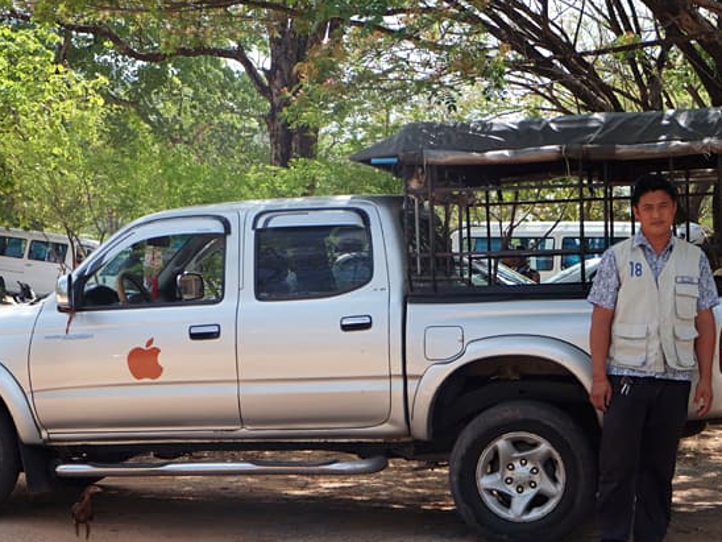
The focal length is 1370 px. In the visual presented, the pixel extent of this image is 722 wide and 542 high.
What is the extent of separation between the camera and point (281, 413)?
770 centimetres

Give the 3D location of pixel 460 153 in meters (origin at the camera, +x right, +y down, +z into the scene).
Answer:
(0.57, -0.67, 7.87)

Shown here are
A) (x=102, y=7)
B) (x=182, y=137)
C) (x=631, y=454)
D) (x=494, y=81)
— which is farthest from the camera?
(x=182, y=137)

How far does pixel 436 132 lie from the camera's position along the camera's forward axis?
322 inches

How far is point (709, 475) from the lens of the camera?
983 centimetres

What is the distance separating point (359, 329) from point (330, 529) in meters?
1.31

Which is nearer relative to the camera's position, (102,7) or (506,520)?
(506,520)

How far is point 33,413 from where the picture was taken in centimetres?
809

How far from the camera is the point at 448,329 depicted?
7454 mm

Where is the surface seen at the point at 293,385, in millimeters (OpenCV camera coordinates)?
(-380, 642, 7648)

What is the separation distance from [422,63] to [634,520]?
8117mm

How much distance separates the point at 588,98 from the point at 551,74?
61 centimetres

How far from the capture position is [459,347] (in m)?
7.41

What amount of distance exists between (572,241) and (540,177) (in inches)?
242

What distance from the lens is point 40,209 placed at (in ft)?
65.4

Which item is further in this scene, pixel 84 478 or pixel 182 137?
pixel 182 137

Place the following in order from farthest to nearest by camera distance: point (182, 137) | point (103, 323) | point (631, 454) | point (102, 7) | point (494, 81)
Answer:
point (182, 137) → point (102, 7) → point (494, 81) → point (103, 323) → point (631, 454)

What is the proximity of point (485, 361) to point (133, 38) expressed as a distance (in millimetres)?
20386

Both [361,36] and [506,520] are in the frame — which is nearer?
[506,520]

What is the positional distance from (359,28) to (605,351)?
676 cm

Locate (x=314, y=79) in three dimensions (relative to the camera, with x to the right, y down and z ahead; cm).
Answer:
(-43, -178, 1273)

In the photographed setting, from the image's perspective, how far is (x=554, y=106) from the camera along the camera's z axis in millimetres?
19890

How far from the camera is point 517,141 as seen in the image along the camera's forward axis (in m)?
8.14
